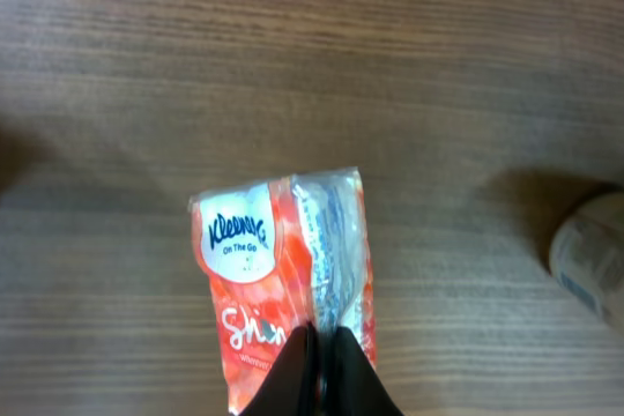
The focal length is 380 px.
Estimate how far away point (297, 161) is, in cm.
18.3
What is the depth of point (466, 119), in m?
0.184
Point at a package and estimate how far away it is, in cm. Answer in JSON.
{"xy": [279, 229], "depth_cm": 9.7}
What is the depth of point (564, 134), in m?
0.191
